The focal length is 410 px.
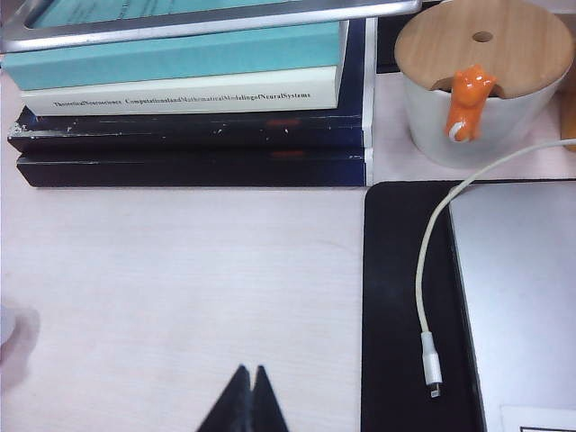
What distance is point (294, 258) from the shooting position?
286mm

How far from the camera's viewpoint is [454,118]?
24.4cm

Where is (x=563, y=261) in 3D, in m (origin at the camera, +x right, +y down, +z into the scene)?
(0.152, 0.026, 0.230)

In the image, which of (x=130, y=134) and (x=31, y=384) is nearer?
(x=31, y=384)

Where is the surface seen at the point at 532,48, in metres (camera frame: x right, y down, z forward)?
(0.147, -0.102, 0.252)

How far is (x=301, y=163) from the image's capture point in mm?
305

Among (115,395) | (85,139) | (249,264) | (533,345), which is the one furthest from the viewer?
(85,139)

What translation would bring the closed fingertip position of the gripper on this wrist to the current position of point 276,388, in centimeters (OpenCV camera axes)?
(-0.1, 6.3, 14.1)

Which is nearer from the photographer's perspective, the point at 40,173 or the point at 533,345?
the point at 533,345

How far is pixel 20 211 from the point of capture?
1.178 feet

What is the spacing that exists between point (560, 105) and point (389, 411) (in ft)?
0.88

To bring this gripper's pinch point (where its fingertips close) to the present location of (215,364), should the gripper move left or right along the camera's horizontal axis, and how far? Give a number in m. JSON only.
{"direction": "left", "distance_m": 0.039}

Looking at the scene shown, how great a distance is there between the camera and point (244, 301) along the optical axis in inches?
10.75

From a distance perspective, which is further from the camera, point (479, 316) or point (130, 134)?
point (130, 134)

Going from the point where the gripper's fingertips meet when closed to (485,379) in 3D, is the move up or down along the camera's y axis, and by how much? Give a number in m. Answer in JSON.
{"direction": "down", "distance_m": 0.044}

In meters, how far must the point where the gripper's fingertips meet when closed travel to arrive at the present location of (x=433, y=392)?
0.16

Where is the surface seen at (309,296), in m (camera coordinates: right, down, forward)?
(0.010, 0.054, 0.268)

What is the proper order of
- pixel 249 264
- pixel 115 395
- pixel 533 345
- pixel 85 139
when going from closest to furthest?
1. pixel 533 345
2. pixel 115 395
3. pixel 249 264
4. pixel 85 139

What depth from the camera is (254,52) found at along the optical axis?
0.918ft

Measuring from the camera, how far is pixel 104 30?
0.30 meters

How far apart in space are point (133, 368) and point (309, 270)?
12.7 centimetres

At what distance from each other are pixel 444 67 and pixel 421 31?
43mm

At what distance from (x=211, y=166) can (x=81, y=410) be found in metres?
0.18

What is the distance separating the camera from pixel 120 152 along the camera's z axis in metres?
0.33

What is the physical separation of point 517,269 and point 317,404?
136mm

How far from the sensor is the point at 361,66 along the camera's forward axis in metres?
0.32

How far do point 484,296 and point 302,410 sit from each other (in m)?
0.12
